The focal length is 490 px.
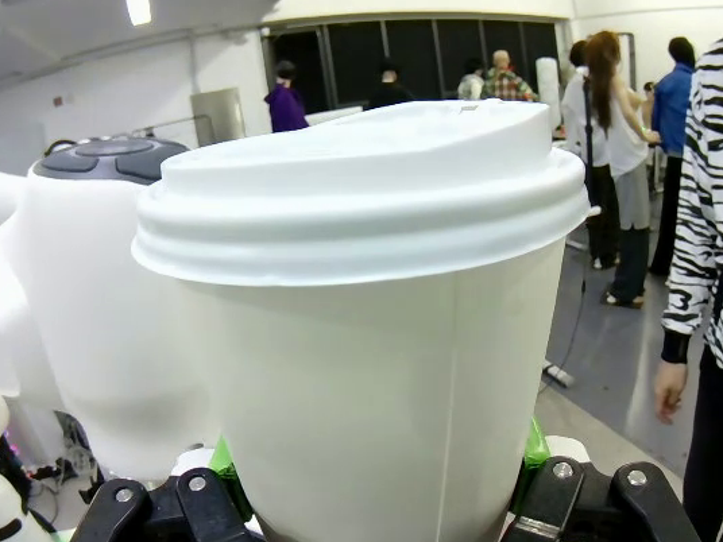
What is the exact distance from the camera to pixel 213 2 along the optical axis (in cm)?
417.2

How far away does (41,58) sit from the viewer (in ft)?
14.20

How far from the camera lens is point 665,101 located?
270.0 centimetres

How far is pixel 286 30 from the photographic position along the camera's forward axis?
231.93 inches

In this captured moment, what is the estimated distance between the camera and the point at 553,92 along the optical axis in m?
6.54

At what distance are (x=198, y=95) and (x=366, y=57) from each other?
231.5 centimetres

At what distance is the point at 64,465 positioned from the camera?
6.534ft

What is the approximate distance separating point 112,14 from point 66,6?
0.75 metres

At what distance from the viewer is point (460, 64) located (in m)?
6.76

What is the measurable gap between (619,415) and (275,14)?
228.18 inches

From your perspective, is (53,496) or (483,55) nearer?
(53,496)

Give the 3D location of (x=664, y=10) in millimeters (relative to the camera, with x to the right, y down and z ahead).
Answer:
(4054, -3487, 4995)

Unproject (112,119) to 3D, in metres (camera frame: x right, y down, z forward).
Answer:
(-3.158, -1.943, 5.491)

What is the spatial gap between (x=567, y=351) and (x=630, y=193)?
111.6 centimetres

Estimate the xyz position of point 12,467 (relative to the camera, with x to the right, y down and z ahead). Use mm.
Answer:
(-1573, 885, 1689)

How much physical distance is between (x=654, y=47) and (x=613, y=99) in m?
4.40

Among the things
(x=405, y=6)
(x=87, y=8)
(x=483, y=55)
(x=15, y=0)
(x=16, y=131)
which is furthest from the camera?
(x=483, y=55)

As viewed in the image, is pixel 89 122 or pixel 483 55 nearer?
pixel 89 122

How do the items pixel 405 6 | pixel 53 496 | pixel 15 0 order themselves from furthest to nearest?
pixel 405 6 → pixel 15 0 → pixel 53 496

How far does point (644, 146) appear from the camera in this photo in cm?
258.6

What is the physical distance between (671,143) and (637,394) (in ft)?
6.01

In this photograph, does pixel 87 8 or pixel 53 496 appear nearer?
pixel 53 496

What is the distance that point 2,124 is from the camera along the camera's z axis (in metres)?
4.93
